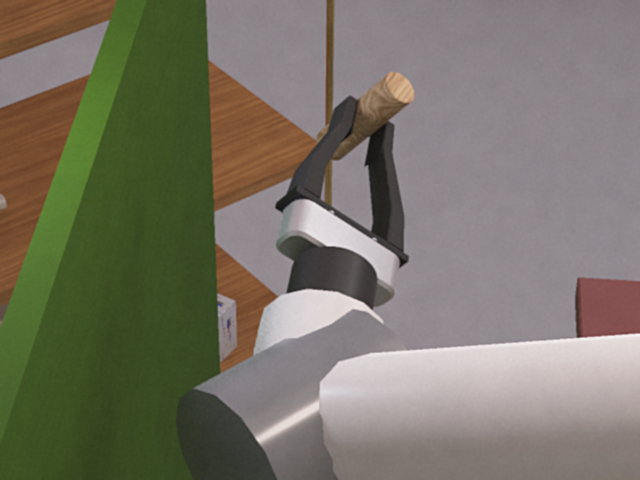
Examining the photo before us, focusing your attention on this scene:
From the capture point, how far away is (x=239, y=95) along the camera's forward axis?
2089 mm

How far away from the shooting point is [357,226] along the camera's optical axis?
42.81 inches

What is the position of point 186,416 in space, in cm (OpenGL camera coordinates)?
(-7.5, -9.9, -98.1)

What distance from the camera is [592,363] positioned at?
86.8cm

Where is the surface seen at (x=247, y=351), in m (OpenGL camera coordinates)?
(-0.089, -0.137, -2.155)

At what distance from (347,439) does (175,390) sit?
0.511 m

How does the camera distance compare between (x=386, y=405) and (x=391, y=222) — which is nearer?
(x=386, y=405)

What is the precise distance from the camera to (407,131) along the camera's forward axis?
10.076 ft

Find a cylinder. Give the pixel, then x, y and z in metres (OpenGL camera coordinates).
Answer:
[375,110], at (0.036, 0.084, -1.142)

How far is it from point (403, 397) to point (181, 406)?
0.450ft

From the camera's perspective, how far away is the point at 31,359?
90.2 cm

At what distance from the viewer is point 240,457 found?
37.34 inches

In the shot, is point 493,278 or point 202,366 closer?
point 202,366

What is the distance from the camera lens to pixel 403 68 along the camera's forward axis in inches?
127.33

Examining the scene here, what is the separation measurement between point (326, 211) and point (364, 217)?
1.801 m

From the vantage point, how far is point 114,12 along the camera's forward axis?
116.9 cm

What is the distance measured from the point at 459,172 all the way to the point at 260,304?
32.86 inches
